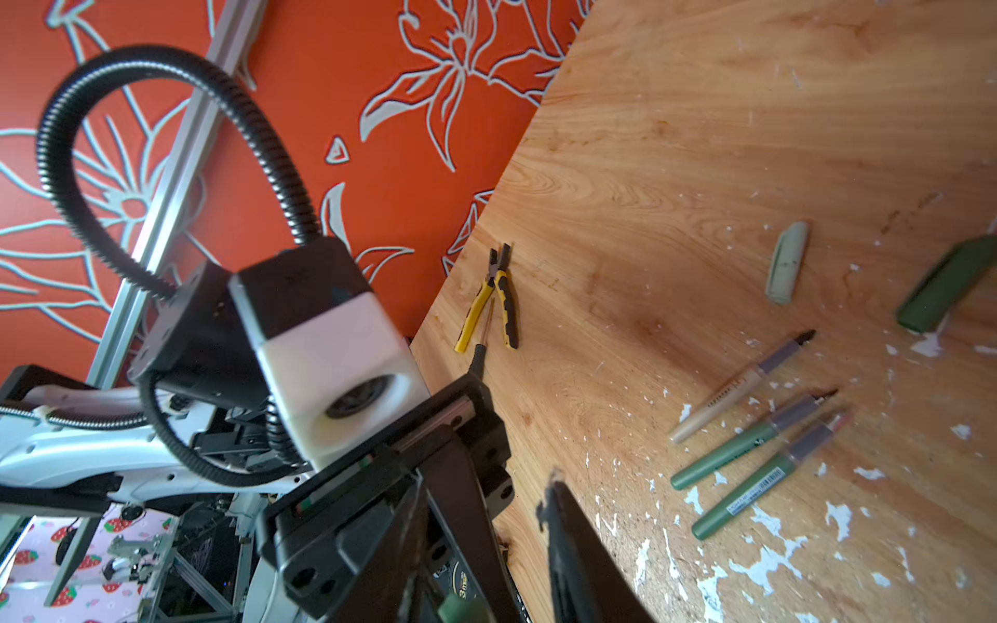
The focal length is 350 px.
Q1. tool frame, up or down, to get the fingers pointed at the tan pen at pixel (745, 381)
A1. down

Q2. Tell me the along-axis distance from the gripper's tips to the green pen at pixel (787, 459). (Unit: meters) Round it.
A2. ~0.09 m

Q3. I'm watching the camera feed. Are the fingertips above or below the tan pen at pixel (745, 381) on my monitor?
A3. below

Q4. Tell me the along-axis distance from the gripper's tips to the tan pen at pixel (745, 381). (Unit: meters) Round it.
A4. ~0.14 m

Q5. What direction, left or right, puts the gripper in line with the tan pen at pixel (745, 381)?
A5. right

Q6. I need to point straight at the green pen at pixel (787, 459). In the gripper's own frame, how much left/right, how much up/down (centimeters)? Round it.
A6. right by 19 cm, then down by 10 cm

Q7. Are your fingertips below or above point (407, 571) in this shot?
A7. above

